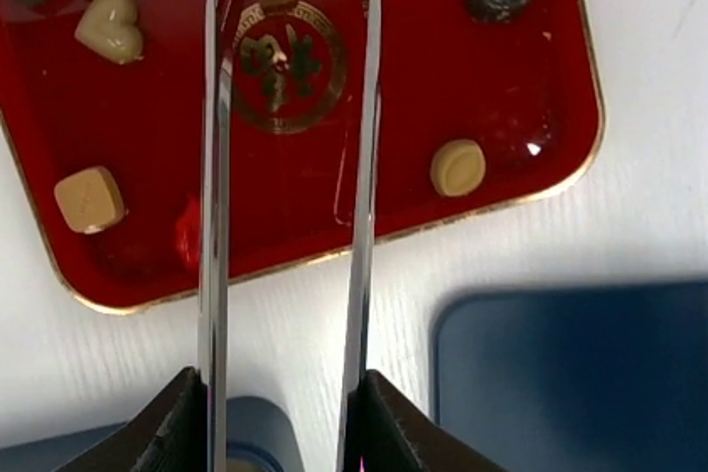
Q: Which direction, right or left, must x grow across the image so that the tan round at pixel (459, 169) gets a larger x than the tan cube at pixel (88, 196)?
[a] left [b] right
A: b
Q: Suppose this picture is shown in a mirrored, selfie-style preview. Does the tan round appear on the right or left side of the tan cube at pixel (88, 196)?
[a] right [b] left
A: b
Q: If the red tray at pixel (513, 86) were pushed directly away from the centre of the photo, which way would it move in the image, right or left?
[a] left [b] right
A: b
